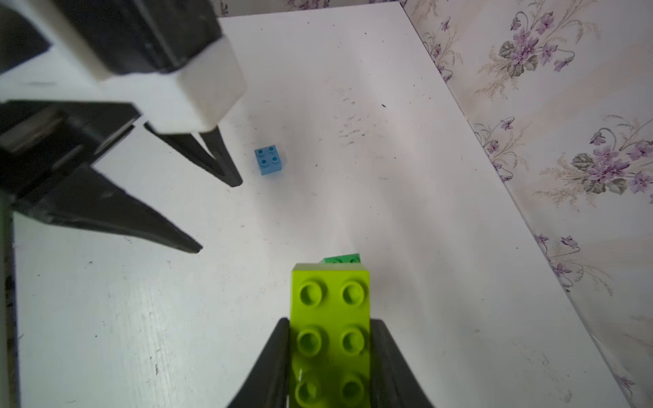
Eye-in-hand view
Input: camera to the spot at pixel 575,299 distance pls
Output: 0.410 m
Input: camera to the spot at pixel 314,52 distance pls
Output: 0.446 m
Input: camera to the spot at pixel 282,244 distance pls
Output: 0.323 m
